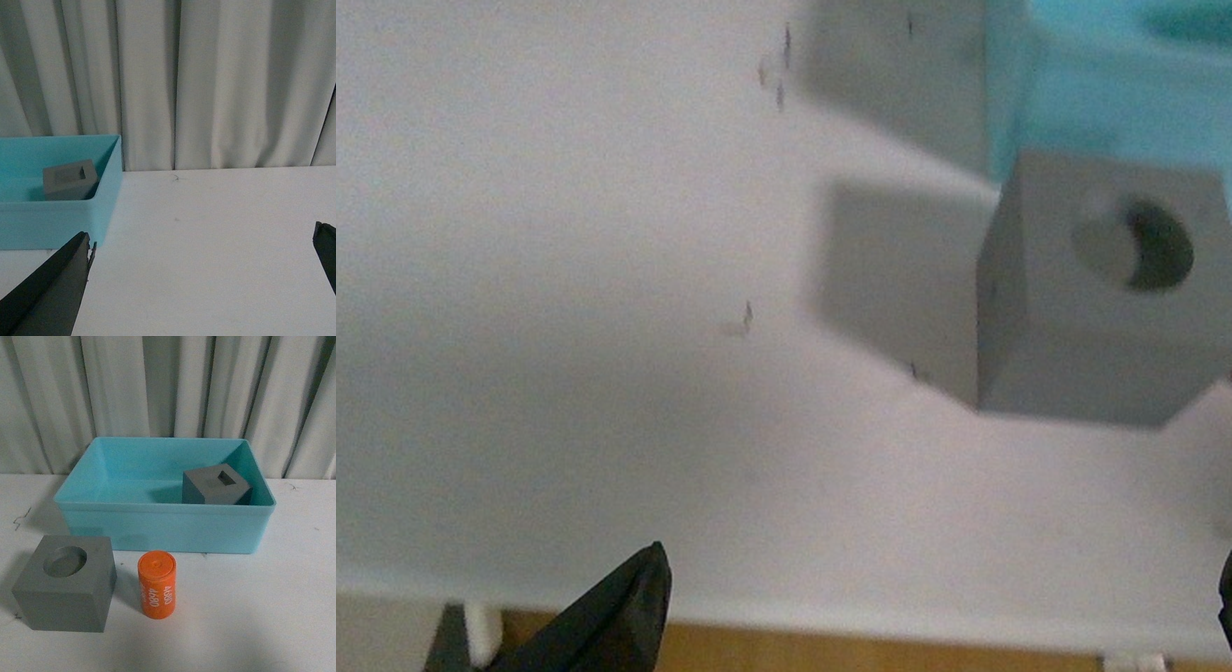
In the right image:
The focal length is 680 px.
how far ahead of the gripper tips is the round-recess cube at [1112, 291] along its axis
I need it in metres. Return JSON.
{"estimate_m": 0.171}
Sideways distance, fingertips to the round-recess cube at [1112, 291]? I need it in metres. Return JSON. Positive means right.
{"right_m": 0.085}
